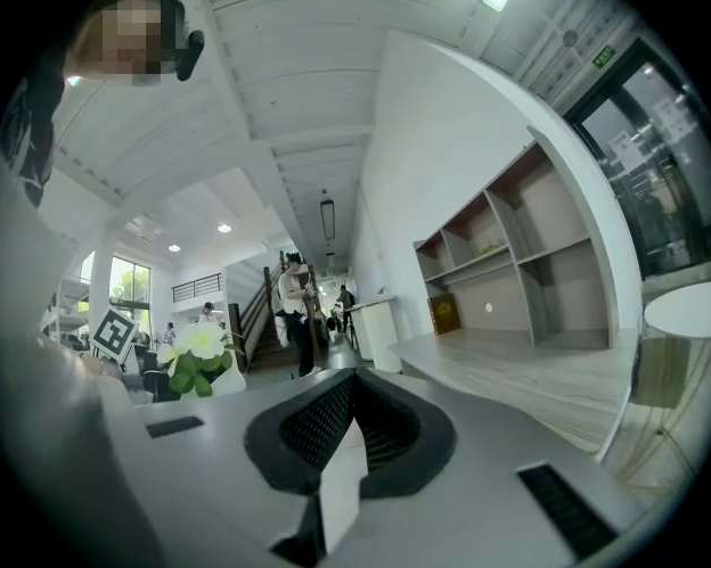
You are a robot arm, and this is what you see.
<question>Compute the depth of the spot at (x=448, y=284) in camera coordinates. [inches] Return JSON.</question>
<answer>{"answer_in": 38.8}</answer>
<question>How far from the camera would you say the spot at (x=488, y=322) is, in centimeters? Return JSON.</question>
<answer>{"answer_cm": 72.3}</answer>
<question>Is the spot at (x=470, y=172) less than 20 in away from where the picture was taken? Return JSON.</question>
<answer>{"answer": false}</answer>
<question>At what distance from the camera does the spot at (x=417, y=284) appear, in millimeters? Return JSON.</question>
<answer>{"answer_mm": 1427}</answer>
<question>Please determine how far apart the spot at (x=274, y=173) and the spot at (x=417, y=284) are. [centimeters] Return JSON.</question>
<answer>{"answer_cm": 201.9}</answer>
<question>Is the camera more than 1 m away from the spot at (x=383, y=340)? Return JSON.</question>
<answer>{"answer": true}</answer>
